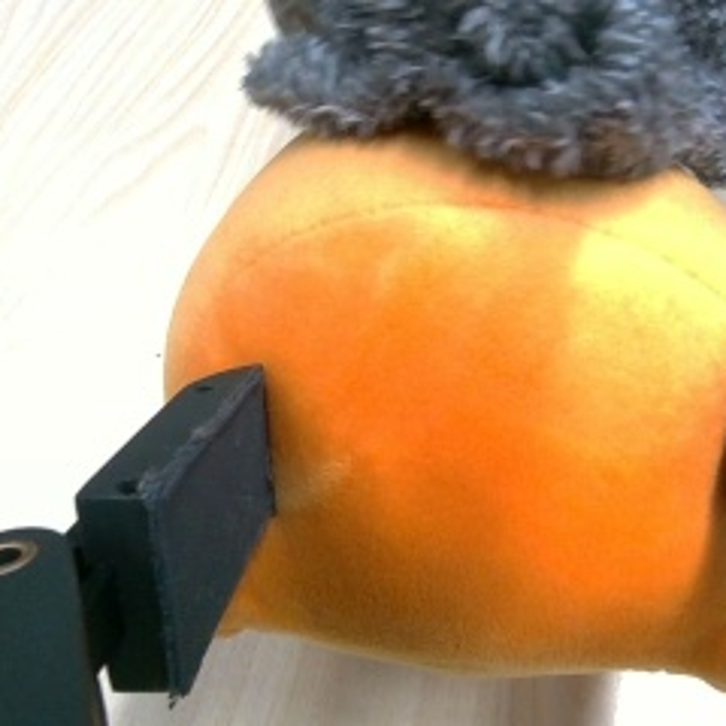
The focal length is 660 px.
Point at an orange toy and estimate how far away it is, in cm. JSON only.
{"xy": [500, 325], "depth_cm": 8.6}
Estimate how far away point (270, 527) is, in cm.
9.7
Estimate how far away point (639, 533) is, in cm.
9.1
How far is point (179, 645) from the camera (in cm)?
6.7
